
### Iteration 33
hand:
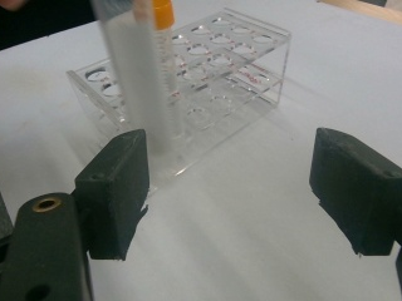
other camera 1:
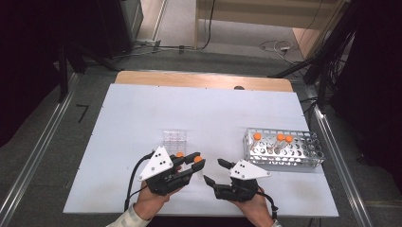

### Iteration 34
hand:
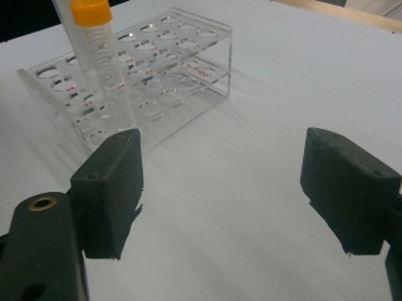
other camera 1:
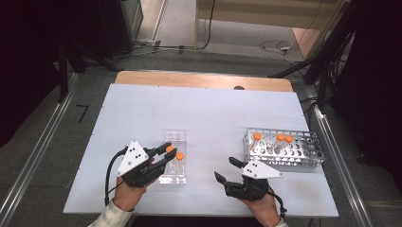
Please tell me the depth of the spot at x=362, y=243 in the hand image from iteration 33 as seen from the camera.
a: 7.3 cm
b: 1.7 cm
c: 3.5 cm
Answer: a: 7.3 cm
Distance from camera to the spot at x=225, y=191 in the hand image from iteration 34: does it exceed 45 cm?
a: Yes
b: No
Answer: b: No
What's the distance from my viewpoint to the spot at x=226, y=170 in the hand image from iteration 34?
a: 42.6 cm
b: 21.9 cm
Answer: b: 21.9 cm
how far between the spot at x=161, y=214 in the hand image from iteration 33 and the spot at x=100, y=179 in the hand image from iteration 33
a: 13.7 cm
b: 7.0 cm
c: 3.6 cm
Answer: a: 13.7 cm
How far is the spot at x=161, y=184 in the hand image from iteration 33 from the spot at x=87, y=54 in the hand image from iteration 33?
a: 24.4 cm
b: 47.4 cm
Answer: a: 24.4 cm
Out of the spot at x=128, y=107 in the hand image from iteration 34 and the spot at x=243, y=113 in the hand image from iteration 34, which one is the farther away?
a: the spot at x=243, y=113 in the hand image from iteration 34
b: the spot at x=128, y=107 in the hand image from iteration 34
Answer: a: the spot at x=243, y=113 in the hand image from iteration 34
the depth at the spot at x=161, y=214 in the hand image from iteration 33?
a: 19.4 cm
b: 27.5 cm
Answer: a: 19.4 cm
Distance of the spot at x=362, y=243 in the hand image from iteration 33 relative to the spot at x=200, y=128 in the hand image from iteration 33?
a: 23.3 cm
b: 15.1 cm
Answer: b: 15.1 cm
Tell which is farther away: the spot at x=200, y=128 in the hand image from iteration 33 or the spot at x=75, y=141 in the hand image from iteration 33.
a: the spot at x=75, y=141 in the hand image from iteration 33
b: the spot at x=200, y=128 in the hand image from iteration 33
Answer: a: the spot at x=75, y=141 in the hand image from iteration 33
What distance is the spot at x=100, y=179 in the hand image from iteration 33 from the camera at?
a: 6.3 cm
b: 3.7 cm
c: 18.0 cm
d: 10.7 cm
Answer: a: 6.3 cm
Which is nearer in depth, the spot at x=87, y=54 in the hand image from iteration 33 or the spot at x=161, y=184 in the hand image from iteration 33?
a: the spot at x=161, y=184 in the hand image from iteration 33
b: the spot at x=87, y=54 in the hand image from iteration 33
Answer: a: the spot at x=161, y=184 in the hand image from iteration 33
